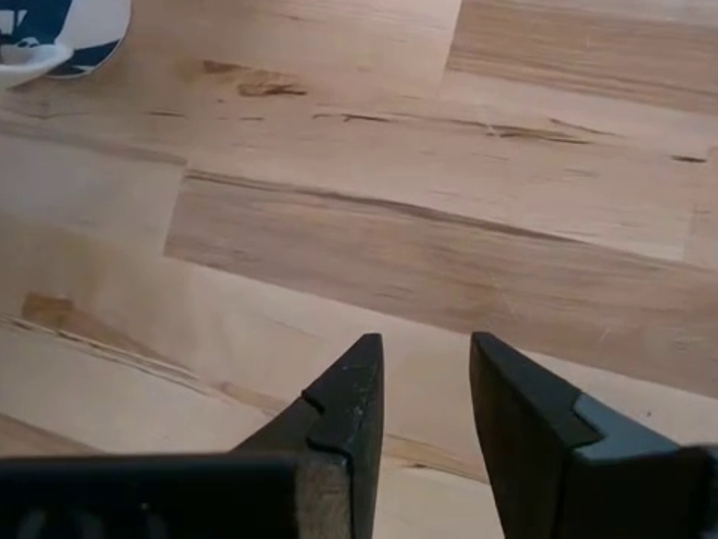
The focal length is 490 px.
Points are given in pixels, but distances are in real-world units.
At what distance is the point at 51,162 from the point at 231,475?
249mm

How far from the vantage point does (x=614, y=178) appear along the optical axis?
176 millimetres

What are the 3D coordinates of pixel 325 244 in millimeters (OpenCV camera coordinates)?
(-13, -10, 200)

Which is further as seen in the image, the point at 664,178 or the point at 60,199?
the point at 60,199

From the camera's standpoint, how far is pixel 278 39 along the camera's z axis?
0.694 feet

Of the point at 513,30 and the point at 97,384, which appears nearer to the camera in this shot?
the point at 513,30

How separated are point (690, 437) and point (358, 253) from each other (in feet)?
0.454

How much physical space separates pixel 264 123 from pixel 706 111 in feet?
0.567

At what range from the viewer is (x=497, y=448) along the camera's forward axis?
3.49 inches

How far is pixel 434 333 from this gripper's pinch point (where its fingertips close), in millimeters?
81

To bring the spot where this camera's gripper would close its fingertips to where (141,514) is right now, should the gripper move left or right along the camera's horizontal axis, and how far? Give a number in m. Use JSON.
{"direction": "left", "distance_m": 0.032}

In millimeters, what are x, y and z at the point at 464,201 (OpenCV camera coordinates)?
(42, -27, 189)

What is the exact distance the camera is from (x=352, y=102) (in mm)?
202

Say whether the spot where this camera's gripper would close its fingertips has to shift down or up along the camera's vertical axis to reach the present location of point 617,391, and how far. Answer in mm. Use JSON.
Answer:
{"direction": "down", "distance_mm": 25}

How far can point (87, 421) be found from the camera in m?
0.220

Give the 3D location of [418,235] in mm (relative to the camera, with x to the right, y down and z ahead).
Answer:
(24, -13, 192)

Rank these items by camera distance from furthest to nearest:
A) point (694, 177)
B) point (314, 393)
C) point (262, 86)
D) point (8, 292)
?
point (8, 292)
point (262, 86)
point (694, 177)
point (314, 393)

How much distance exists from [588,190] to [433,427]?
0.107 m

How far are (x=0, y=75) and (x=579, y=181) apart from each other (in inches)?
8.23

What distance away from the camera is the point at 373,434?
0.078 metres

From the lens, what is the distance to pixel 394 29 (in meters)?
0.200

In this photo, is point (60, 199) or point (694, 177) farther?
point (60, 199)

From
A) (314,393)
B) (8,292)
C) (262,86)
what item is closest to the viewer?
(314,393)

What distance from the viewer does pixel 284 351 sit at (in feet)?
0.660

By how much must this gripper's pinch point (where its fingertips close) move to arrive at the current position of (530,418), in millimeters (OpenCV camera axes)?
(9, 3, -37)

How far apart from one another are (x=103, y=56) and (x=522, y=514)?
0.249m

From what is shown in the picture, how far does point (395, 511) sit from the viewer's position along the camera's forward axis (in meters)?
0.186
